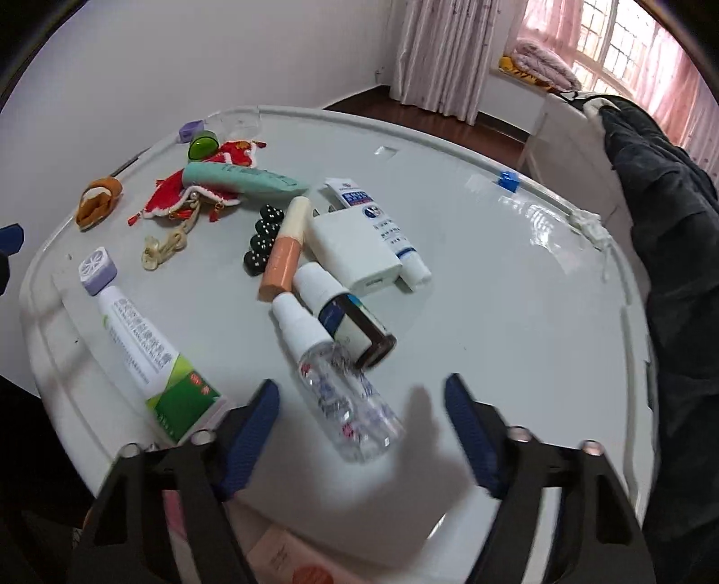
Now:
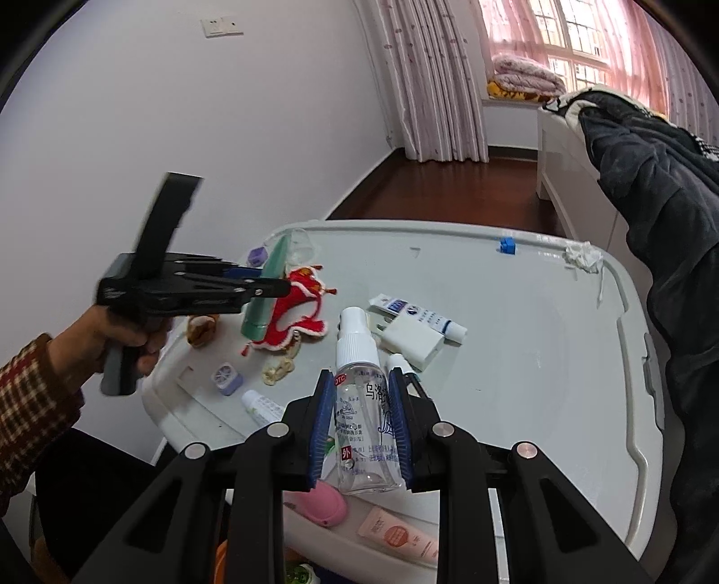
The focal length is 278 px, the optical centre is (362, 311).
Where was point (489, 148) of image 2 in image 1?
[478, 114]
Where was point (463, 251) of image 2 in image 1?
[452, 170]
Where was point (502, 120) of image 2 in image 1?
[502, 93]
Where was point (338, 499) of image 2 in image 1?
hidden
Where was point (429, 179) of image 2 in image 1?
[405, 122]
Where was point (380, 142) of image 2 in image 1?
[367, 74]
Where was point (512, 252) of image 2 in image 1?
[514, 189]
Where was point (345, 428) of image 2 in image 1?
moved
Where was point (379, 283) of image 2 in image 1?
[334, 173]
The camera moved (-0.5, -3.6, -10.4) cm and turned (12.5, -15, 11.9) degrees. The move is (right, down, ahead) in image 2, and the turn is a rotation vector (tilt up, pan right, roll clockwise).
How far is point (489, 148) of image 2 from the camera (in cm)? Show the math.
Match in image 1: (478, 114)
Lens distortion: too large to triangulate
Depth by eye ≈ 152.6 cm
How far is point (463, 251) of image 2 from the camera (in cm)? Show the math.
Match in image 1: (452, 170)
Lens distortion: too large to triangulate
Depth by eye ≈ 36.2 cm
